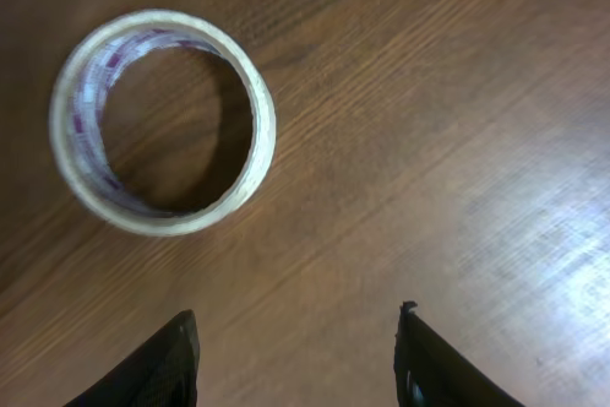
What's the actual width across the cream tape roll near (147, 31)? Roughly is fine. about 9 cm
